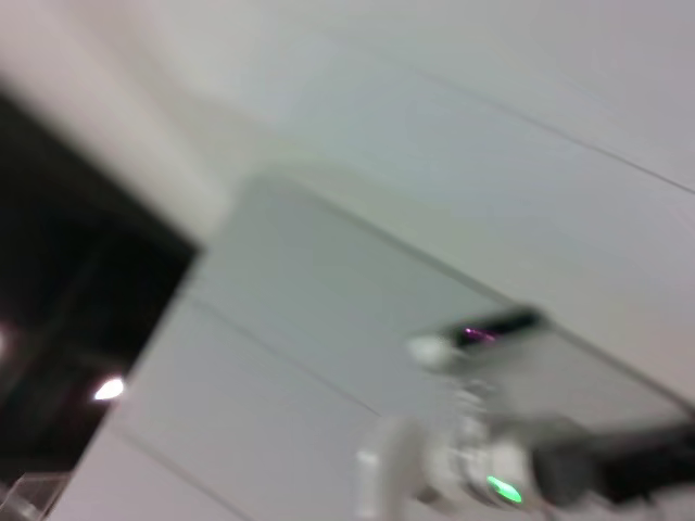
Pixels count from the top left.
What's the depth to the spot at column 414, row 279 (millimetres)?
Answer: Approx. 1311 millimetres.
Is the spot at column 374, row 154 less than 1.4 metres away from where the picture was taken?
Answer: Yep.
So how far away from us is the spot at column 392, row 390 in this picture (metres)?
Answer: Approx. 1.29 metres.
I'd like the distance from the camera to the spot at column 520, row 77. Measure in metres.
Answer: Approx. 0.62 metres.
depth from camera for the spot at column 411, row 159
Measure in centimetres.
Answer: Approx. 89 centimetres.
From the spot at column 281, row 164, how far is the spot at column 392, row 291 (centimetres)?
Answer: Approx. 34 centimetres.
